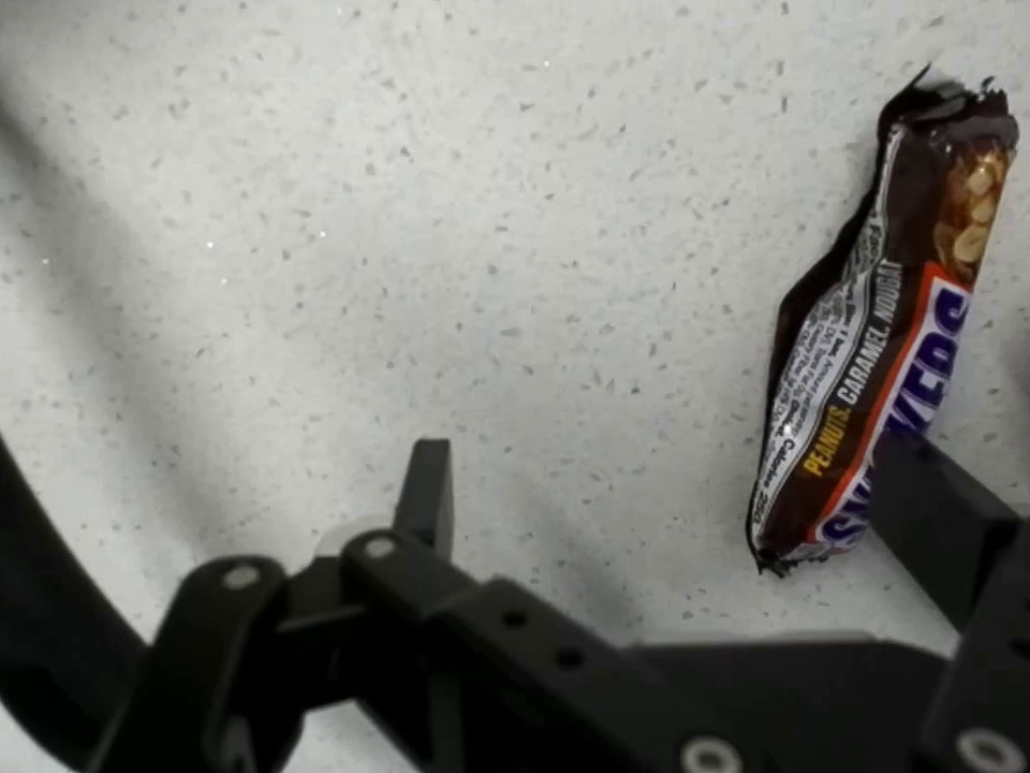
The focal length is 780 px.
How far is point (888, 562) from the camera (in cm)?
23.3
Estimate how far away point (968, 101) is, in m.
0.160
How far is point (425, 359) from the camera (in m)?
0.223
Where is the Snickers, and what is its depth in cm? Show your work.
Location: (863, 344)
Edges: (802, 563), (941, 82)
Apparent span = √((941 - 802)² + (563 - 82)²) = 501 px
True span ≈ 11.9 cm
Depth = focal length × true span / apparent span = 780 × 11.9 / 501 = 18.5 cm
